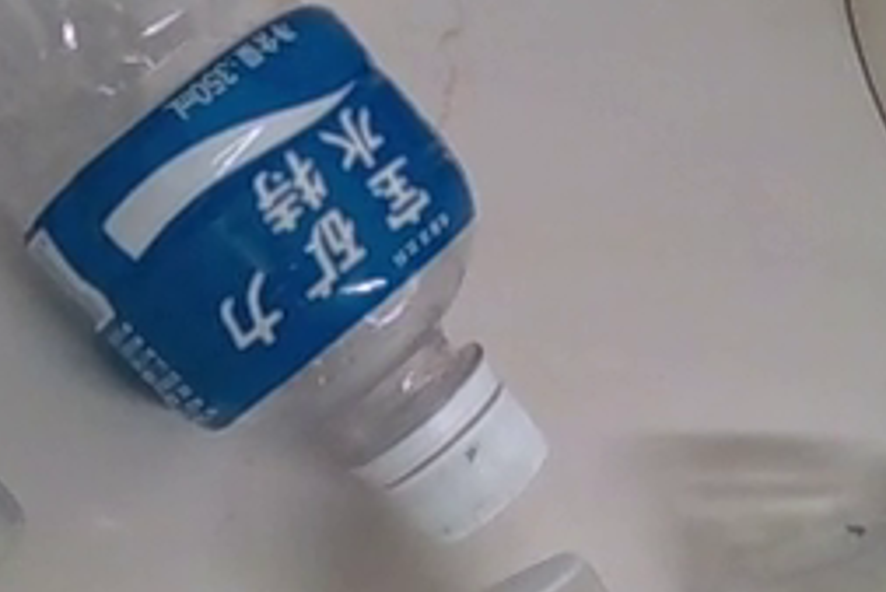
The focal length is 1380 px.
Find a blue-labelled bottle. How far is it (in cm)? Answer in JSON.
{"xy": [190, 138], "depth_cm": 21.3}
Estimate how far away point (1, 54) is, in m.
0.216
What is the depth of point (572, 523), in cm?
30.5
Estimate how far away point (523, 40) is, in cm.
36.7
